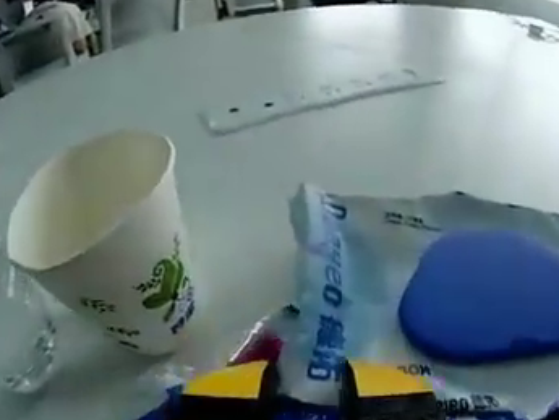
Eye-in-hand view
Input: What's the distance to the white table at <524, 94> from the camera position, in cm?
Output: Around 35.1 cm.
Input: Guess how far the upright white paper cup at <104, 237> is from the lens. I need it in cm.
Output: The depth is 8.7 cm.
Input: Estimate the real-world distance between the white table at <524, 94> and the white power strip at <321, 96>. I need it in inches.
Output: The distance is about 11.1 in.
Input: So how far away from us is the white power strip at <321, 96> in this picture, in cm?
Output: About 33.9 cm.
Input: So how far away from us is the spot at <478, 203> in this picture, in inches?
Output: The depth is 7.0 in.
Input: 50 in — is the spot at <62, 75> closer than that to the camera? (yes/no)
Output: Yes.
